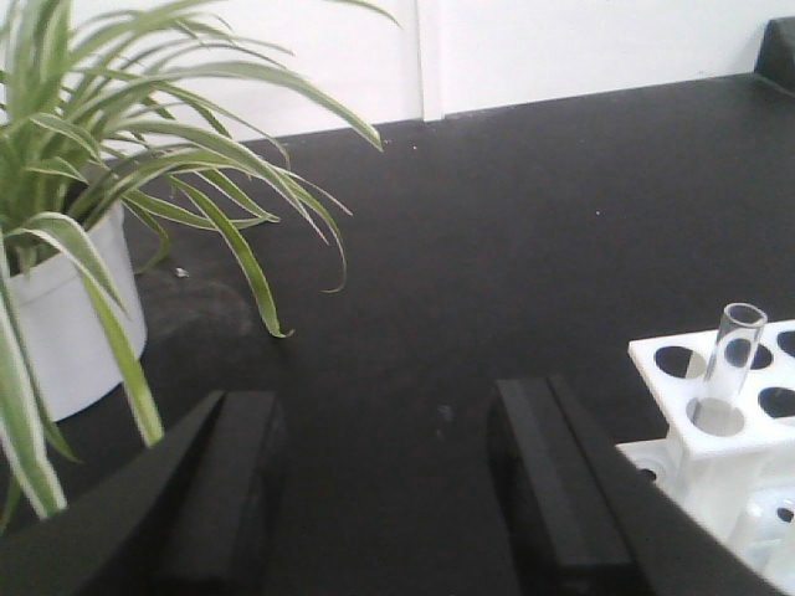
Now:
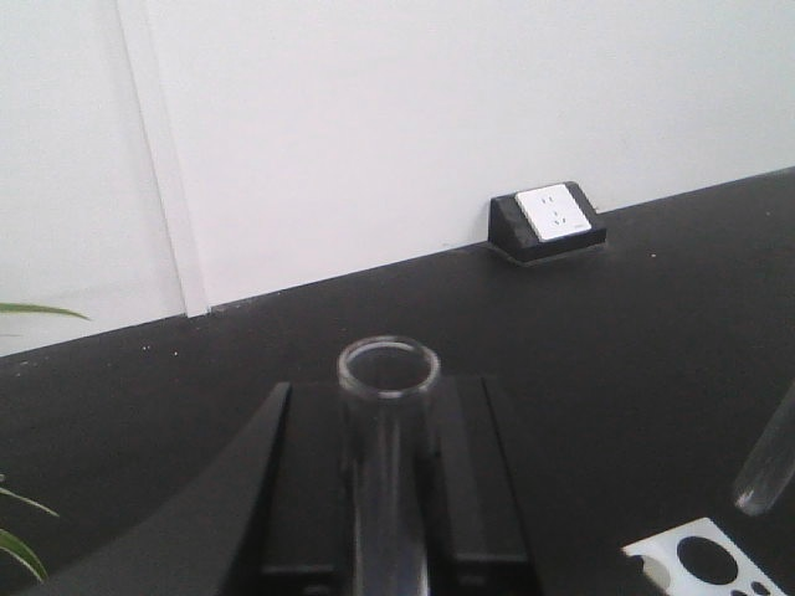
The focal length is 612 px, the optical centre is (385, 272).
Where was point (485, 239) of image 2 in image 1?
[750, 69]
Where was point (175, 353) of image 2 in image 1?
[414, 147]
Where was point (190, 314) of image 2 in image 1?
[426, 119]
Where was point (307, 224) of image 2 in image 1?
[553, 33]
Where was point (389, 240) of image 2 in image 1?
[638, 61]
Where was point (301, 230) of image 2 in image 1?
[545, 40]
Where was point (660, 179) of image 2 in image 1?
out of view
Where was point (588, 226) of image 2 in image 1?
out of view
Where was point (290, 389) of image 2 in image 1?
on the gripper
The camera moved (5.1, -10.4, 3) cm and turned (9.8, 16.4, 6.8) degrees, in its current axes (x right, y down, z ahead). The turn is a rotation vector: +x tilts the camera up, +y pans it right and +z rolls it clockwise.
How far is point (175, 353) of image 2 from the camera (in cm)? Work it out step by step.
In image 1: (414, 147)
Lens distortion: small
With the camera's turn undone = (414, 147) rotated by (-9.8, -16.4, -6.8) degrees = (228, 260)
Shift in y = 260 - 353 = -93 px
Pixels from centre = 260 - 272 = -12 px
Depth = (focal length * move down - pixels from centre * move ahead) / shift = (612 * (-10.4) - (-12) * 3) / (-93) = (-6364.8 - (-36)) / (-93) = -6328.8 / (-93) = 68.1 cm
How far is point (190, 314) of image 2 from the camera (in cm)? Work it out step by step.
In image 1: (426, 119)
Lens distortion: small
With the camera's turn undone = (426, 119) rotated by (-9.8, -16.4, -6.8) degrees = (237, 231)
Shift in y = 231 - 314 = -83 px
Pixels from centre = 231 - 272 = -41 px
Depth = (focal length * move down - pixels from centre * move ahead) / shift = (612 * (-10.4) - (-41) * 3) / (-83) = (-6364.8 - (-123)) / (-83) = -6241.8 / (-83) = 75.2 cm
